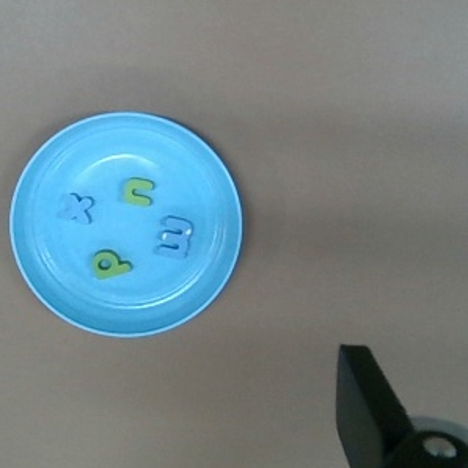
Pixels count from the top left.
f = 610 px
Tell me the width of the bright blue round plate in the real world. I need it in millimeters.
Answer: Roughly 200 mm
